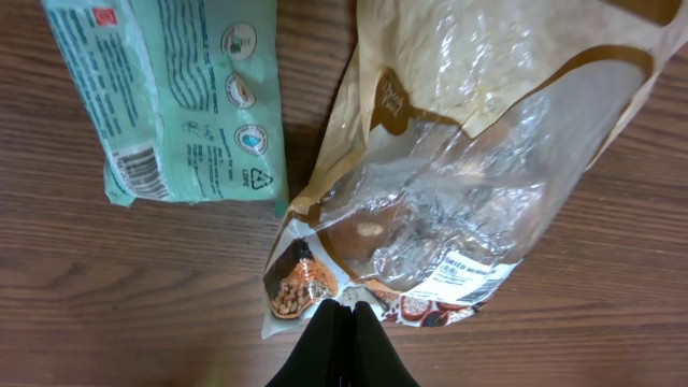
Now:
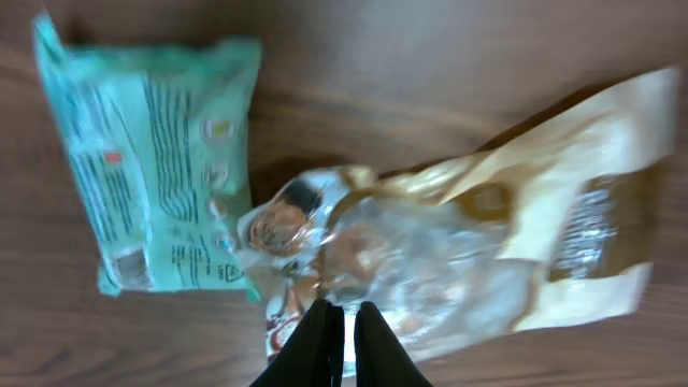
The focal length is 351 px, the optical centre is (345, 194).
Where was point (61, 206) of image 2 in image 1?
[52, 96]
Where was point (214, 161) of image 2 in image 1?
[237, 23]
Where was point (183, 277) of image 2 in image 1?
[202, 184]
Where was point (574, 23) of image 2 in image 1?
out of view
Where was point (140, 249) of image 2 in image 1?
[149, 148]
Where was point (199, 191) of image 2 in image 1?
[218, 68]
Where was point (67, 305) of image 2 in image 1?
[73, 216]
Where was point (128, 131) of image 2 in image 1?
out of view
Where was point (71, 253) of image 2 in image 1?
[71, 155]
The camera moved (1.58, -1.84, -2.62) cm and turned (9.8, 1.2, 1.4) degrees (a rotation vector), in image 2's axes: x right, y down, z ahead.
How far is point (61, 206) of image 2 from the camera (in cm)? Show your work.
In image 1: (52, 96)
Lens distortion: small
With the camera's turn undone = (52, 96) rotated by (-9.8, -1.2, -1.4) degrees = (47, 164)
Shift in y = 164 - 206 = -42 px
Pixels from centre = 164 - 194 = -30 px
Depth = (focal length * move down - pixels from centre * move ahead) / shift = (351 * (-1.84) - (-30) * (-2.62)) / (-42) = (-645.84 - 78.6) / (-42) = -724.44 / (-42) = 17.2 cm
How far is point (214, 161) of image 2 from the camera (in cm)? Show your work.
In image 1: (237, 23)
Lens distortion: small
With the camera's turn undone = (237, 23) rotated by (-9.8, -1.2, -1.4) degrees = (233, 94)
Shift in y = 94 - 161 = -67 px
Pixels from centre = 94 - 194 = -100 px
Depth = (focal length * move down - pixels from centre * move ahead) / shift = (351 * (-1.84) - (-100) * (-2.62)) / (-67) = (-645.84 - 262) / (-67) = -907.84 / (-67) = 13.5 cm
